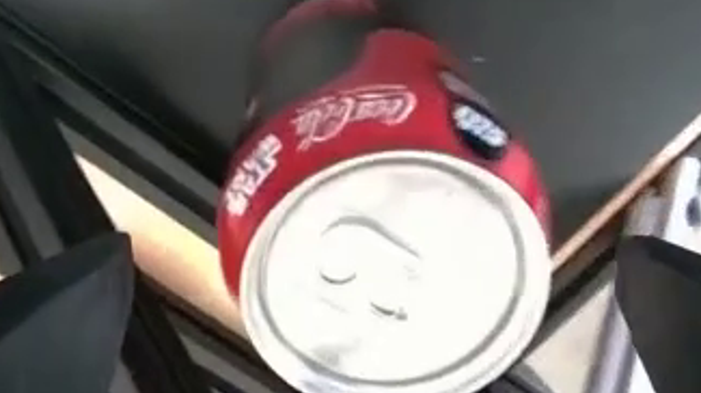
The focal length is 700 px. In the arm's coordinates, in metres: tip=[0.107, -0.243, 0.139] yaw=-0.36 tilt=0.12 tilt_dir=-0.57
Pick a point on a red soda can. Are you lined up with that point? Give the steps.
Red soda can: pixel (389, 229)
Spot straight below the gripper: (346, 184)
Gap right in the image ≈ 0.009 m
Gap up in the image ≈ -0.012 m
Image right, in the arm's axes = (cos(yaw), sin(yaw)) = (cos(-0.36), sin(-0.36)) = (0.936, -0.352)
Image up, in the arm's axes = (-sin(yaw), cos(yaw)) = (0.352, 0.936)
Move = gap right * image right + gap up * image up = 0.009 * (0.936, -0.352) + (-0.012) * (0.352, 0.936) = (0.004, -0.014) m
Goal = tip + move = (0.107, -0.243) + (0.004, -0.014) = (0.111, -0.257) m
Length of the move = sqrt(0.004^2 + (-0.014)^2) = 0.015 m
Lined up (within 0.02 m)? 0.015 < 0.02, so yes
